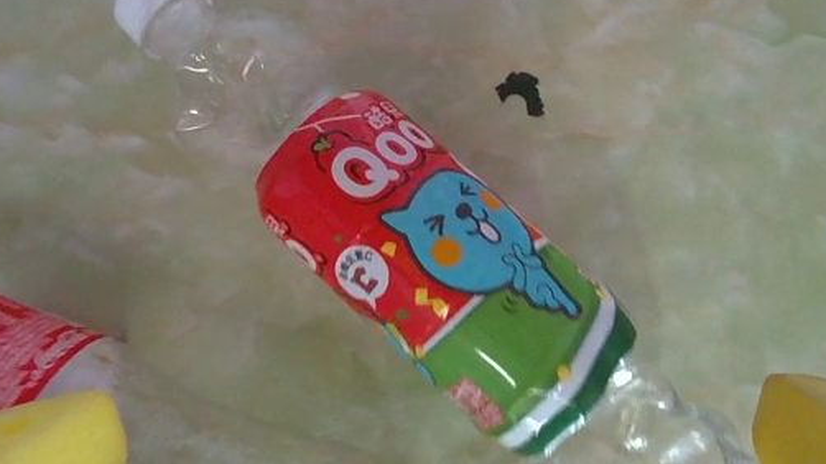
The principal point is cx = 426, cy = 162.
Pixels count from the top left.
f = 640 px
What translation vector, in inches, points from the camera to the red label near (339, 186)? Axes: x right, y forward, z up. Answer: (-1.0, 7.6, -0.3)
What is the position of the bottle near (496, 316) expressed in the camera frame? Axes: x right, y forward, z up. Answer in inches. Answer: (0.8, 7.3, -1.8)
